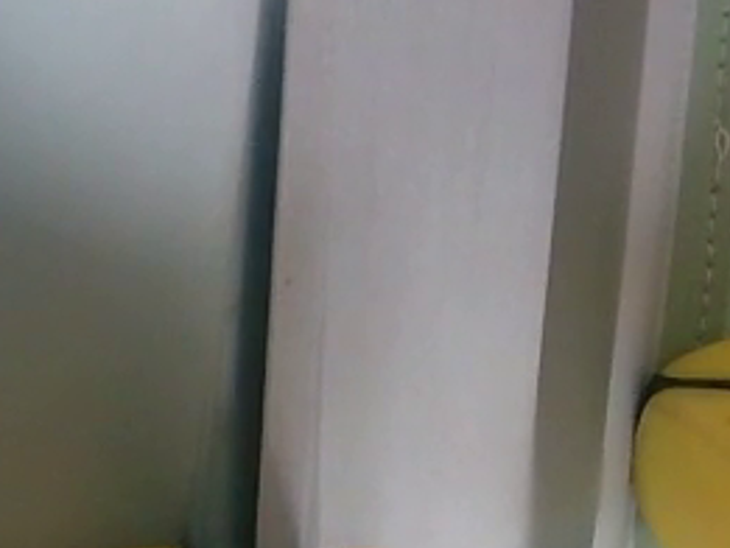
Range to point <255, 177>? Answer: ~9.2 cm
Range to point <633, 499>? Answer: ~13.6 cm
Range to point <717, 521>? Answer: ~11.8 cm
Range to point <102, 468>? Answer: ~8.7 cm
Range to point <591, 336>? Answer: ~12.5 cm
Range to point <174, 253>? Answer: ~8.8 cm
